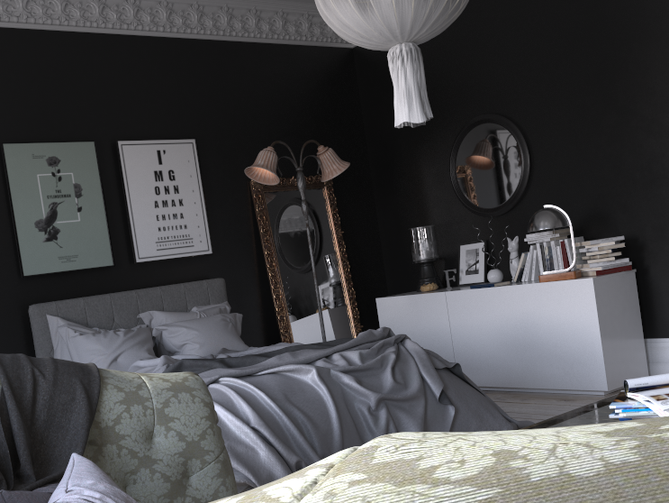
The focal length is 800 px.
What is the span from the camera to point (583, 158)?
21.9 feet

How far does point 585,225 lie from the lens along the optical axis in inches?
264

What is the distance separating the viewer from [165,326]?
20.9 feet

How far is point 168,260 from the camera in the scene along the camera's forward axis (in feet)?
22.9

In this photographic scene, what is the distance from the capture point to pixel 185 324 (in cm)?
640

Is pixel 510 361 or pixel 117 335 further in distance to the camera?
pixel 510 361

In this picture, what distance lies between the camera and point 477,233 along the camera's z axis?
7.59 metres

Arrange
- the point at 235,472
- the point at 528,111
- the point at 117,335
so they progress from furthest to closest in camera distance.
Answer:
1. the point at 528,111
2. the point at 117,335
3. the point at 235,472

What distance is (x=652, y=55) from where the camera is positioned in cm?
615

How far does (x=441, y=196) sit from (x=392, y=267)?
40.9 inches

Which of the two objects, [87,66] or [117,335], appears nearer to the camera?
[117,335]

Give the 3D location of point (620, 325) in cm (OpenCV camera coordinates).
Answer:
(215, 56, 610)

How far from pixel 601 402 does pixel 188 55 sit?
5.47 meters

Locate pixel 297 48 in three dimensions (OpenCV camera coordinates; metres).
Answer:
(-0.38, -2.05, 8.22)

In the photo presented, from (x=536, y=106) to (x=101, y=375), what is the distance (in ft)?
17.6

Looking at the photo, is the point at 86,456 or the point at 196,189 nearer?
the point at 86,456

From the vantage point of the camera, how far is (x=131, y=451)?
93.7 inches

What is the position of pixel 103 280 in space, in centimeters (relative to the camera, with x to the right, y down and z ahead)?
(-195, 25, 665)

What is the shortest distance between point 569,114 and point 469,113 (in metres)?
1.07

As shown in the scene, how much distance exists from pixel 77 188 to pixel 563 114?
4.05 m

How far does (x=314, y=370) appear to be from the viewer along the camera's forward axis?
15.1ft

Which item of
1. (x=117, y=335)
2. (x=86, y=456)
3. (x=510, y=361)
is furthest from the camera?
(x=510, y=361)

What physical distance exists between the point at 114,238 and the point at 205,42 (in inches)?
82.9
